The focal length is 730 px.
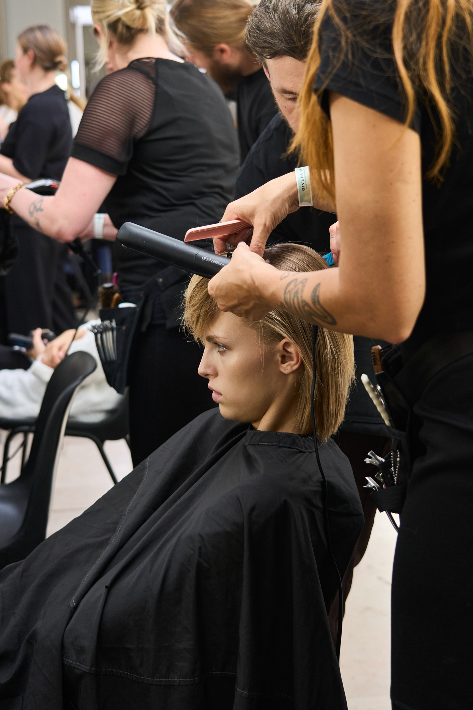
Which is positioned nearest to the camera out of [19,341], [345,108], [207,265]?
[345,108]

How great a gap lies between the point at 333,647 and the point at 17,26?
8.92 metres

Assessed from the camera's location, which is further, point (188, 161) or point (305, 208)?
point (188, 161)

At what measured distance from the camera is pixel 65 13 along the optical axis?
8481 millimetres

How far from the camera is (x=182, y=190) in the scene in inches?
70.0

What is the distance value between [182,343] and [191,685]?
0.80 meters

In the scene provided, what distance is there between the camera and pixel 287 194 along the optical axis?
1138mm

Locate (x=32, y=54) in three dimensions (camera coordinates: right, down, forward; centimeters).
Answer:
(-101, -150, 367)

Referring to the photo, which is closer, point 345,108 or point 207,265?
point 345,108

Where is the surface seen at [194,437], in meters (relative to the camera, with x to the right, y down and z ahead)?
(-0.08, 0.16, 1.46)

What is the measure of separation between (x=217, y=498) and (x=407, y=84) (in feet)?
2.51

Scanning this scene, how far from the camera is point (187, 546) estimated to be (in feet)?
3.86

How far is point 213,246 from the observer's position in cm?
146

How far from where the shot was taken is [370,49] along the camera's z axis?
68 centimetres

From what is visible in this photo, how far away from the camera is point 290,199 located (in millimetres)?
1146

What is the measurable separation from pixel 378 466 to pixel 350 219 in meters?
0.39

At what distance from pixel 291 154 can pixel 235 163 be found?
57cm

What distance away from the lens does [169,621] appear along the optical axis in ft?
3.79

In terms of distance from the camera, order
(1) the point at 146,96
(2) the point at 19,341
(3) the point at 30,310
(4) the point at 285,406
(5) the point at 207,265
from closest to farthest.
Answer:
(5) the point at 207,265, (4) the point at 285,406, (1) the point at 146,96, (2) the point at 19,341, (3) the point at 30,310

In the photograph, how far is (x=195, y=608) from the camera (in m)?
1.14

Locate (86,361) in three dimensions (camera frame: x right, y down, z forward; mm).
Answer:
(-381, 16, 1873)

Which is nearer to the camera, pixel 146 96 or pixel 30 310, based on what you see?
pixel 146 96

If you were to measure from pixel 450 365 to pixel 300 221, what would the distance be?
660 millimetres
